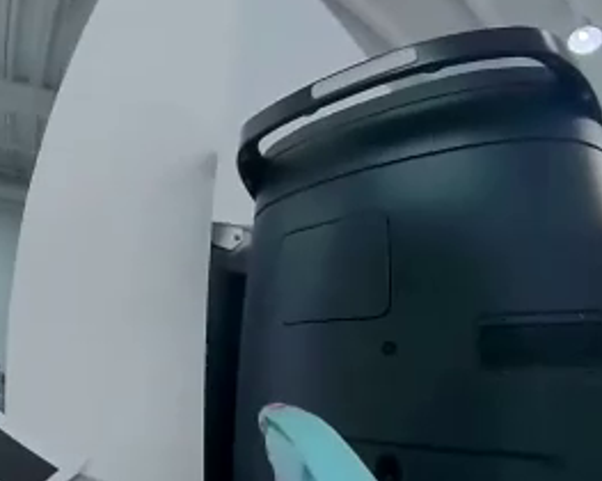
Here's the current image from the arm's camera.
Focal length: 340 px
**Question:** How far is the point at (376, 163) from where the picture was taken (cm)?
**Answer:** approx. 41.1 cm

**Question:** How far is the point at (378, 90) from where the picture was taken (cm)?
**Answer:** approx. 44.9 cm

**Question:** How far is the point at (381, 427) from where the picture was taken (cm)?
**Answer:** approx. 30.3 cm

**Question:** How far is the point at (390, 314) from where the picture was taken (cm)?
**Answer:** approx. 33.9 cm

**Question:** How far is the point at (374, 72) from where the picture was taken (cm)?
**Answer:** approx. 36.9 cm

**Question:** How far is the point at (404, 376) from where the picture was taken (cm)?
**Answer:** approx. 30.9 cm

